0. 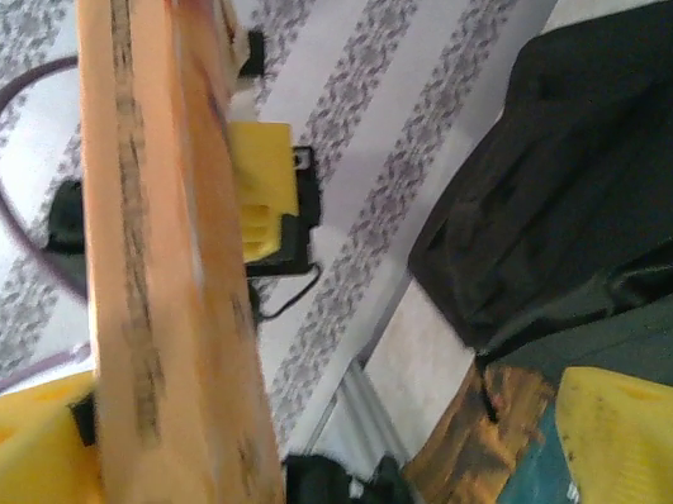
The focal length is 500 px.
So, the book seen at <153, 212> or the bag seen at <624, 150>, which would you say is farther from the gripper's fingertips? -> bag
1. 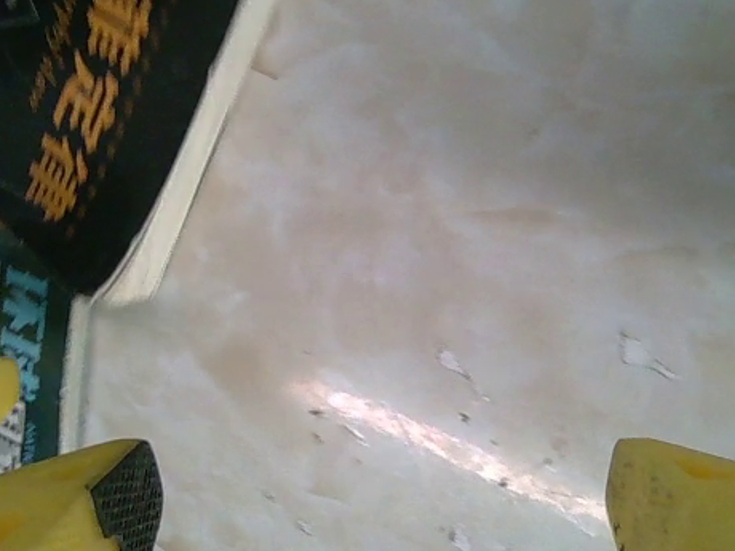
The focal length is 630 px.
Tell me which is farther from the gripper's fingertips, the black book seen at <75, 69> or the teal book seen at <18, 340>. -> teal book
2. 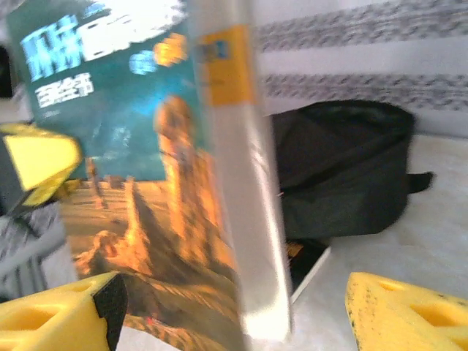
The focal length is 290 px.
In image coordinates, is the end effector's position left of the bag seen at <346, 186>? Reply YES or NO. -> YES.
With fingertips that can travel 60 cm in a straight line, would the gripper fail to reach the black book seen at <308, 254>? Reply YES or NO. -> NO.
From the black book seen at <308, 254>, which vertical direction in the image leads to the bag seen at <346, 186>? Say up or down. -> up
